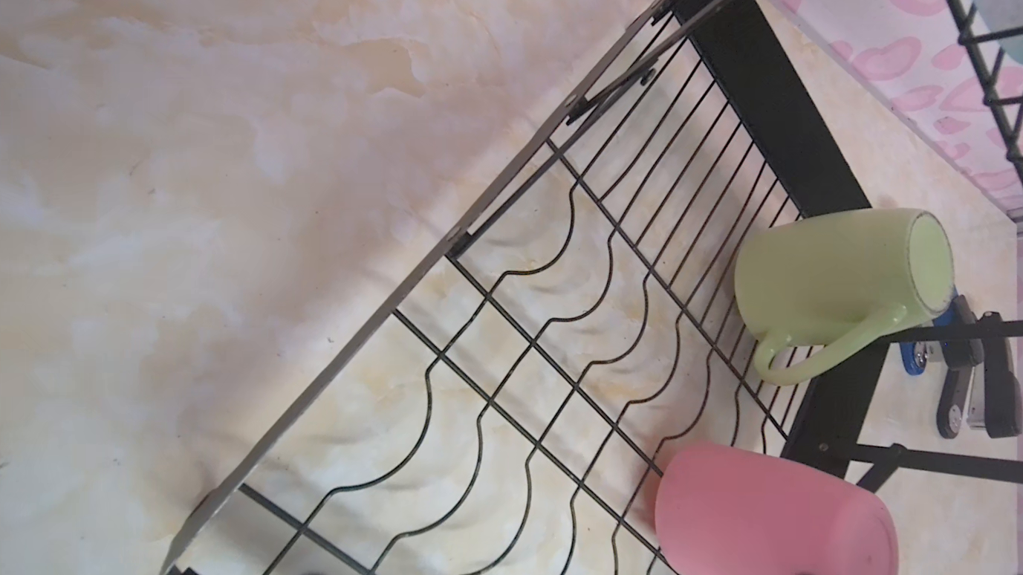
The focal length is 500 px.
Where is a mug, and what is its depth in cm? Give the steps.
Position in the image: (846, 277)
Edge pixels: (827, 215), (863, 346)
Apparent span = √((863 - 827)² + (346 - 215)²) = 136 px
True span ≈ 8.1 cm
Depth = focal length · true span / apparent span = 500 · 8.1 / 136 = 29.8 cm
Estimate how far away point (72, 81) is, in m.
0.20
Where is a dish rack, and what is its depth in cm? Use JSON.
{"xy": [464, 457], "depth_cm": 26.8}
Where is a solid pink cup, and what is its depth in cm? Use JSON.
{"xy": [757, 518], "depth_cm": 25.2}
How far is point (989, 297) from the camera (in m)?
0.64
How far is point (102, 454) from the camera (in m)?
0.20
